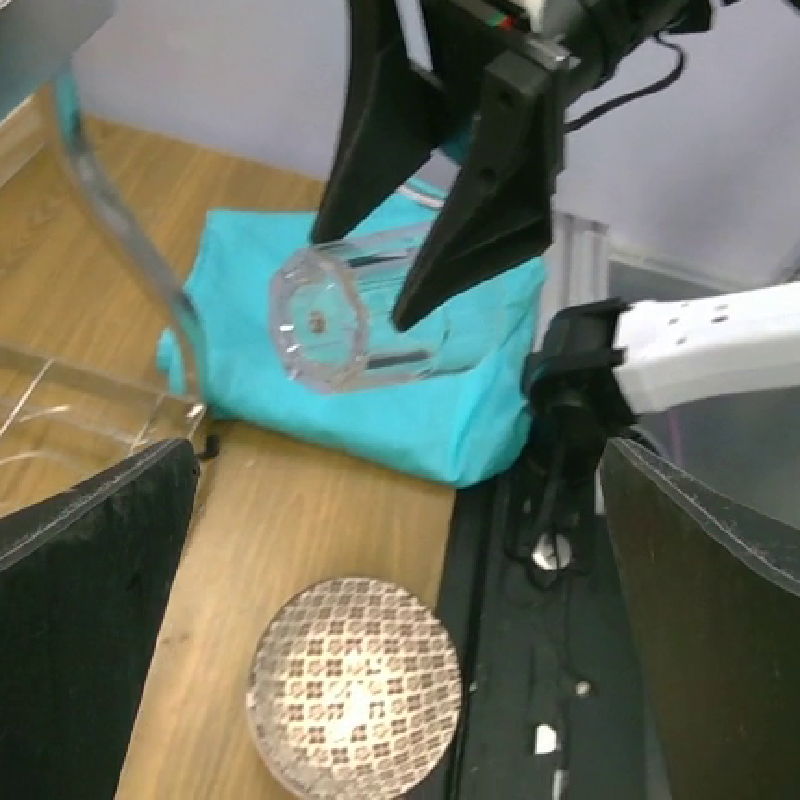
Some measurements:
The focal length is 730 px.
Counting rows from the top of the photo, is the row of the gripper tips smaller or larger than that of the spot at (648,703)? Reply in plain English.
The row number is smaller for the gripper tips.
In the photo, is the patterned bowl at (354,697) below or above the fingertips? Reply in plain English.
In the photo, the patterned bowl at (354,697) is below the fingertips.
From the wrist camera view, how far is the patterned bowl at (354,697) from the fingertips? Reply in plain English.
The patterned bowl is located 13.2 inches from the end effector's fingertips.
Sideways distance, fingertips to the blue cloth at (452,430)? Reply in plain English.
The lateral offset of the blue cloth at (452,430) from the gripper fingertips is 1.0 inches to the right.
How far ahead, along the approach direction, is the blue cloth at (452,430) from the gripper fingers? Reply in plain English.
Ignoring sideways offset, the blue cloth at (452,430) is ahead of the fingertips along the tool axis by 9.5 inches.
